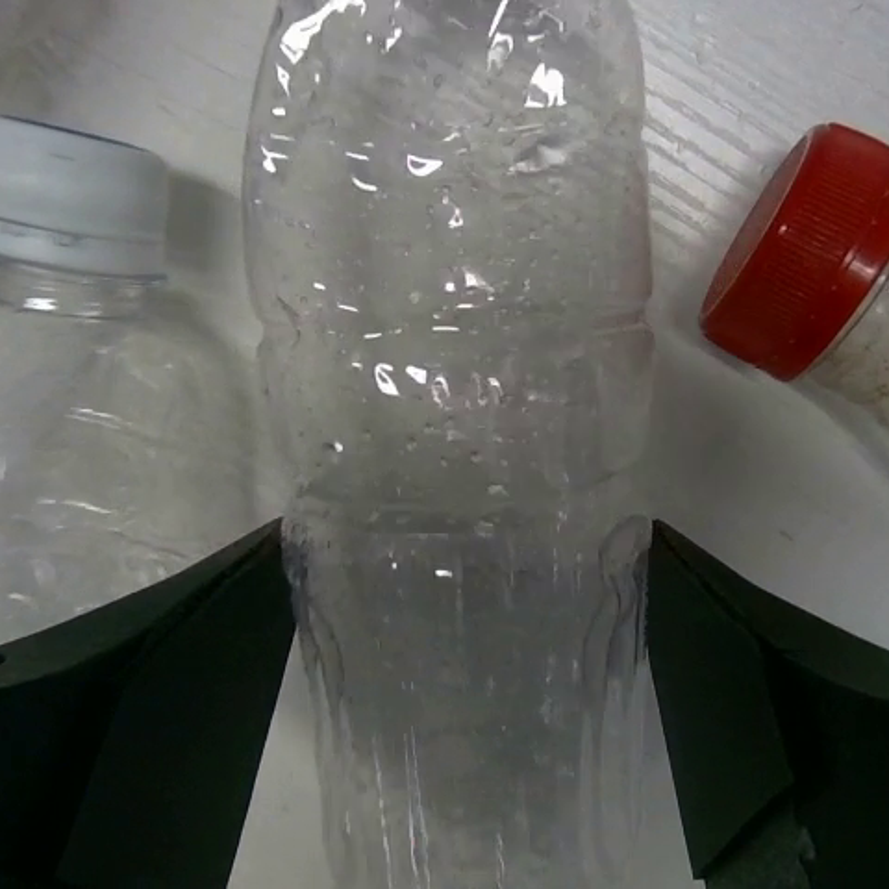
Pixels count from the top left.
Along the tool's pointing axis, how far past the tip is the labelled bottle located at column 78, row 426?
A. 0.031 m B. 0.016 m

A

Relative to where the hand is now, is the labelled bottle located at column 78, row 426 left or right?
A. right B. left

B

